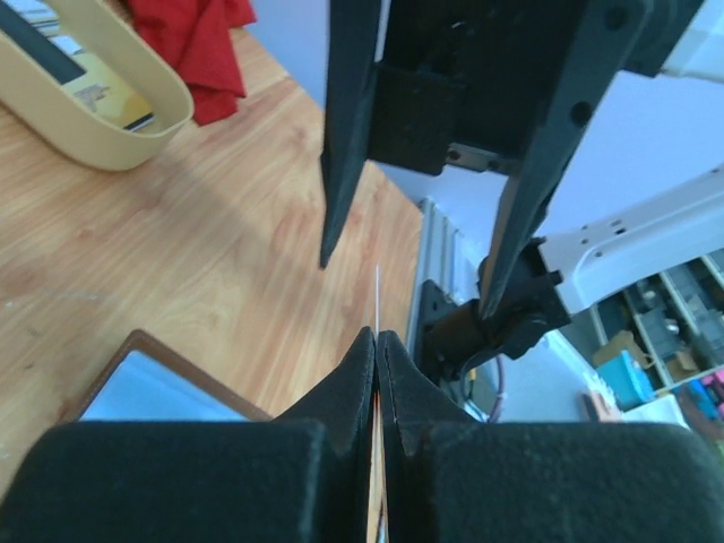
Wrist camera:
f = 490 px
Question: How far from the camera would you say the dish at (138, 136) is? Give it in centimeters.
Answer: Approximately 30.3 cm.

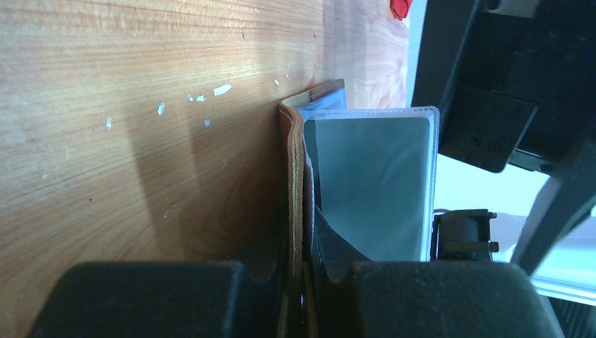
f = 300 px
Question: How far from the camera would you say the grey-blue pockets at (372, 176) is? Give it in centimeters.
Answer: Approximately 13.5 cm.

